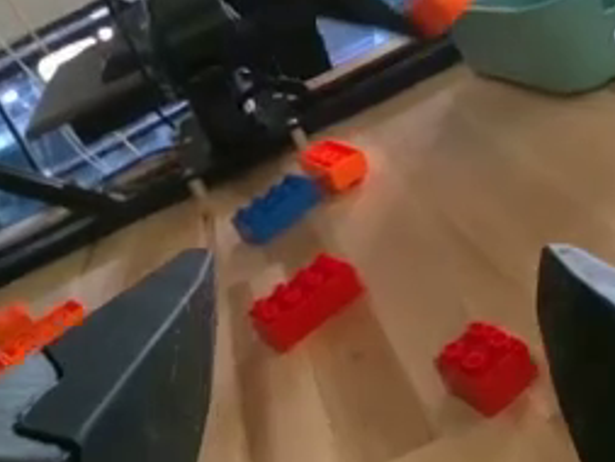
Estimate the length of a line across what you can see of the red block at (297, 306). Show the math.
Actual size: about 6.6 cm
Edges: (259, 335), (351, 267)
Apparent size = sqrt((351 - 259)^2 + (335 - 267)^2) = 114 px
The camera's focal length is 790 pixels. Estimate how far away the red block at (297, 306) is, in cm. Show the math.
Distance = focal length * actual size / apparent size = 790 * 6.6 / 114 = 45.7 cm
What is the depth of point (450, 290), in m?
0.431
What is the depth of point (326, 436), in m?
0.370
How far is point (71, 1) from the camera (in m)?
3.170
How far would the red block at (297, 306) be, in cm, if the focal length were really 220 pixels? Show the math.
Distance = focal length * actual size / apparent size = 220 * 6.6 / 114 = 12.7 cm
